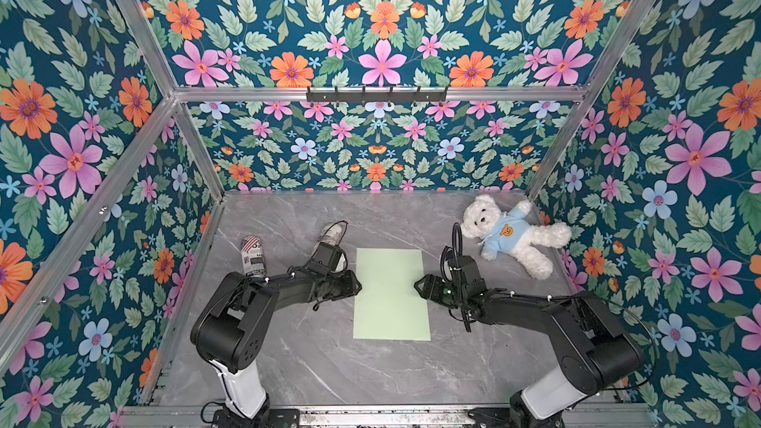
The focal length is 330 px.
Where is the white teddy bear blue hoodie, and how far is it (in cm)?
(497, 230), 102.5 cm
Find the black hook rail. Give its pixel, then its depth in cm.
(336, 97), 93.6 cm
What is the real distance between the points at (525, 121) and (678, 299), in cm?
60.9
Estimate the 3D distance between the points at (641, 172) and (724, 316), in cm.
34.7
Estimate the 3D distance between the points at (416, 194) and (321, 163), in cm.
37.3
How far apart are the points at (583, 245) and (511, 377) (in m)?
0.469
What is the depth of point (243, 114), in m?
1.014
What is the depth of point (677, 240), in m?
0.710
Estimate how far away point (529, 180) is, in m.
1.227
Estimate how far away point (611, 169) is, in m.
0.884
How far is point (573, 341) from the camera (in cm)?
46.9
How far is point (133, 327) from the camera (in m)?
0.830
